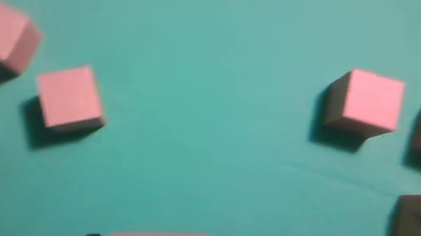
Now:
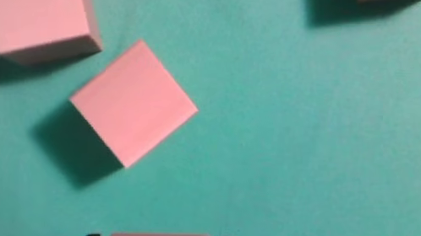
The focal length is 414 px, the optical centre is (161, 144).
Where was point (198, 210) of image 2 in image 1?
out of view
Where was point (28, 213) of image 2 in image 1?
out of view
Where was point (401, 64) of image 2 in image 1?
[99, 159]
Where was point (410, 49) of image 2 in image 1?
[104, 150]
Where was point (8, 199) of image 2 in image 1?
out of view
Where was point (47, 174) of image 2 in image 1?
out of view
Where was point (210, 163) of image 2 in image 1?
out of view
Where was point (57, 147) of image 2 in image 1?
out of view
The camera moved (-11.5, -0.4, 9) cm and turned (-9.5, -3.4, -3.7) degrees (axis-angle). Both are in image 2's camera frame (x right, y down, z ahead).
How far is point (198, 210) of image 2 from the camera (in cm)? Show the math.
Match in image 1: out of view, so can't triangulate
Depth by eye ≈ 16.5 cm
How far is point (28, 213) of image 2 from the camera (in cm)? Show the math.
Match in image 1: out of view, so can't triangulate
Depth by eye ≈ 16.5 cm
